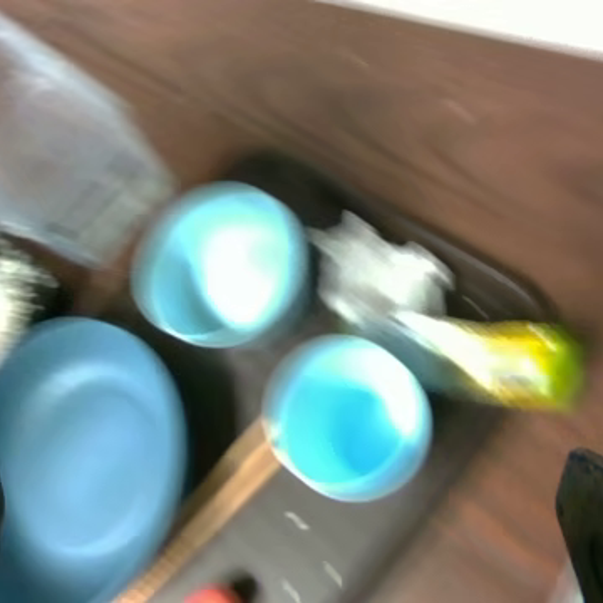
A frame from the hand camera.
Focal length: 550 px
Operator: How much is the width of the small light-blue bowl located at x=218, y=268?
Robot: 12.5 centimetres
